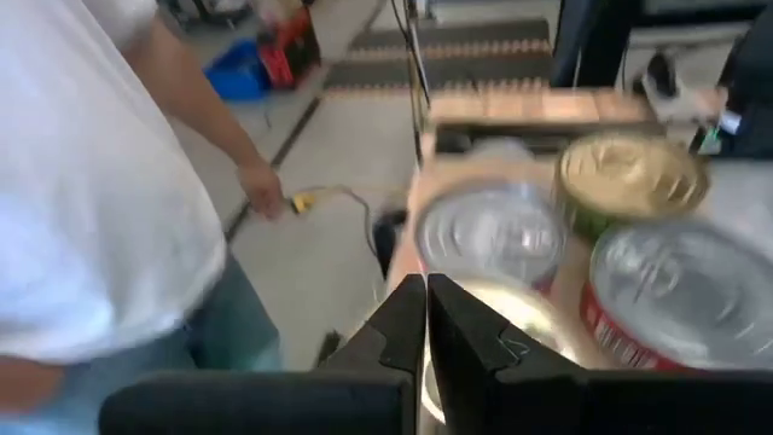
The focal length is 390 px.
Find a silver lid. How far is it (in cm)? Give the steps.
Position in the image: (489, 230)
Edges: (418, 220), (564, 238)
Apparent size = √((564 - 418)² + (238 - 220)²) = 147 px
Real size ≈ 8.1 cm
Depth = focal length · real size / apparent size = 390 · 8.1 / 147 = 21.5 cm
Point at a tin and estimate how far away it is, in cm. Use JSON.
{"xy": [632, 179], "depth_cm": 23.1}
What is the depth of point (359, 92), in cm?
254.6
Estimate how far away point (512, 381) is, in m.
0.053
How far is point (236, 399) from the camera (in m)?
0.035
